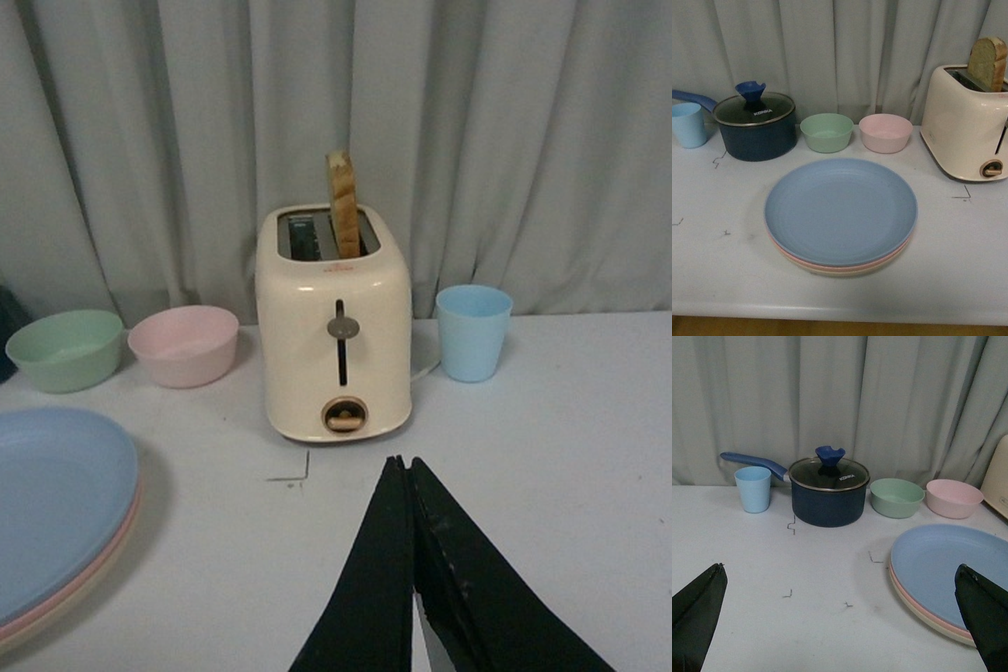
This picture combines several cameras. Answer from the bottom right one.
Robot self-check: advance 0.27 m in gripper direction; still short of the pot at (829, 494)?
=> yes
